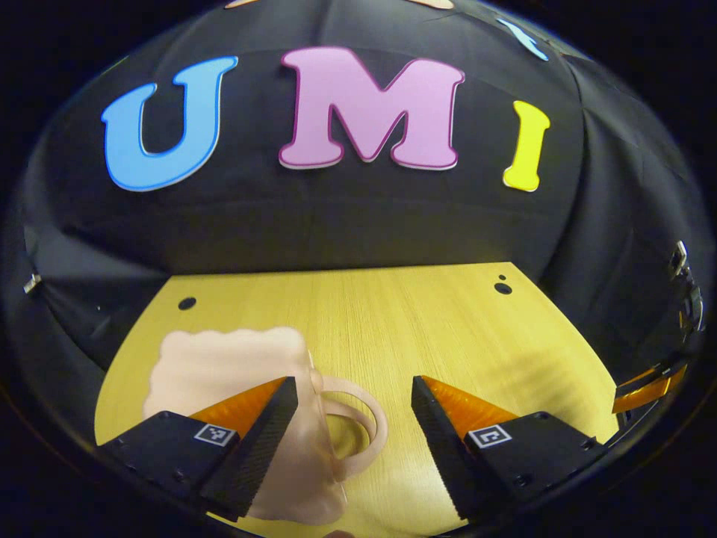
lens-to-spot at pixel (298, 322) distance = 47.6 centimeters
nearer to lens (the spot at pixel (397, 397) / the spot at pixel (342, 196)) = The spot at pixel (397, 397)
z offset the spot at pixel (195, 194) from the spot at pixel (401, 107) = 5.9 centimeters
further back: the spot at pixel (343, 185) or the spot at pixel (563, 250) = The spot at pixel (563, 250)
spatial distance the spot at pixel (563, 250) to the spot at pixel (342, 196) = 80.0 centimeters
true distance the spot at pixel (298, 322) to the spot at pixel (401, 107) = 51.1 centimeters
